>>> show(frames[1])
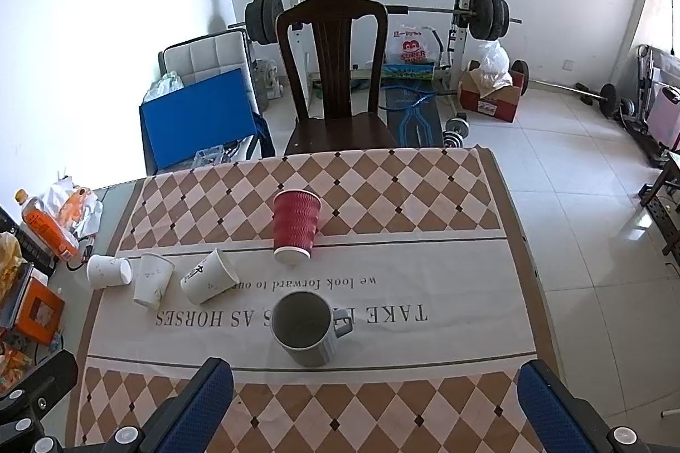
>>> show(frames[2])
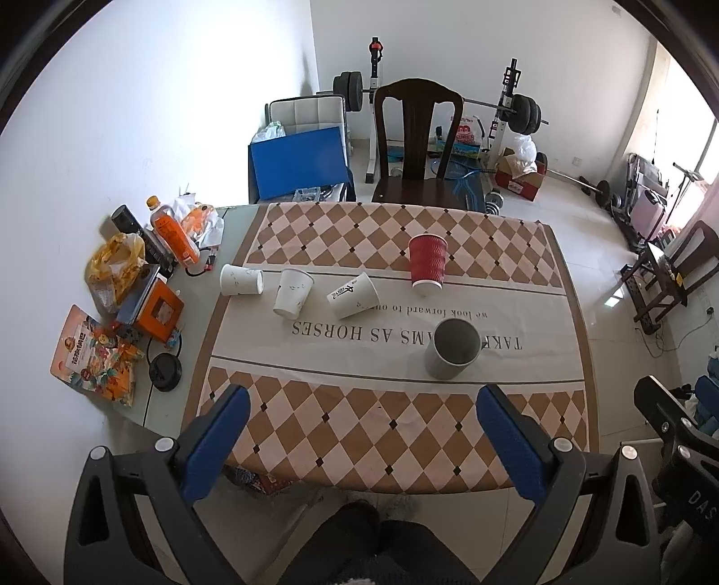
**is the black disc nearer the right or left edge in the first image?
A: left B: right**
B

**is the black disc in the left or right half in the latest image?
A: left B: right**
A

